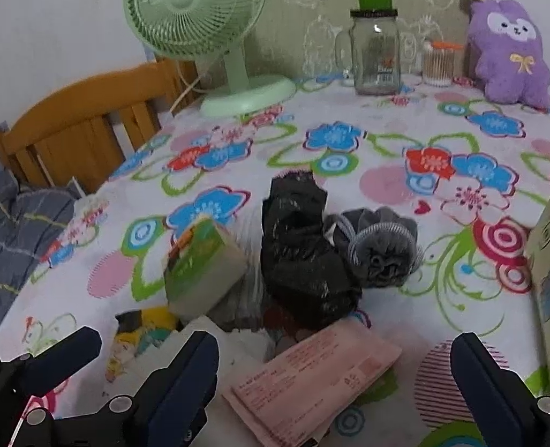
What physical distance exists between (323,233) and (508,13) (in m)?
0.536

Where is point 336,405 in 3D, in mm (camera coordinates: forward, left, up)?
(127, -25, -80)

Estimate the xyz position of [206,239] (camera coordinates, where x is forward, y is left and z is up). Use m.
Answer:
(0.202, 0.043, -0.009)

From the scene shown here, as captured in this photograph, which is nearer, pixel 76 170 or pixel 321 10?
pixel 321 10

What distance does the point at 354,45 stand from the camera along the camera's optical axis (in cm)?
43.4

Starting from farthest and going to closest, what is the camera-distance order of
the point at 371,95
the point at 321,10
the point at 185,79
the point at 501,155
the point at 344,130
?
the point at 185,79 → the point at 321,10 → the point at 371,95 → the point at 344,130 → the point at 501,155

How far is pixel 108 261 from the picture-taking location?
0.949 feet

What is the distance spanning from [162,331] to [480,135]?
0.383 m

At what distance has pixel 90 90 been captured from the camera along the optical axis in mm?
703

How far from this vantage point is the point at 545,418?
0.048 m

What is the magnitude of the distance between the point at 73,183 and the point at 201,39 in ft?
2.366

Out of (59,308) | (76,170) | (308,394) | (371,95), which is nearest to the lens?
(308,394)

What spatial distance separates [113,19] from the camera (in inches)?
23.56

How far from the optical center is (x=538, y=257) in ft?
0.500

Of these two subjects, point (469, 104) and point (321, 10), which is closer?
point (469, 104)

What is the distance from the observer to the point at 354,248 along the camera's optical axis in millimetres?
192

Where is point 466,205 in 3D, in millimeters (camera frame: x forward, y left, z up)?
(242, -159, 18)

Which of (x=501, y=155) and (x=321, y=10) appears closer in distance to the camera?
(x=501, y=155)

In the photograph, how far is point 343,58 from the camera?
574mm

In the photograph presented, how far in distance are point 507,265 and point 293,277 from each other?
0.492ft

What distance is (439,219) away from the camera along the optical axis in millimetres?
235

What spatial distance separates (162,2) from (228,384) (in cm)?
45.9

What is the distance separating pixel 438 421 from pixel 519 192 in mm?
222
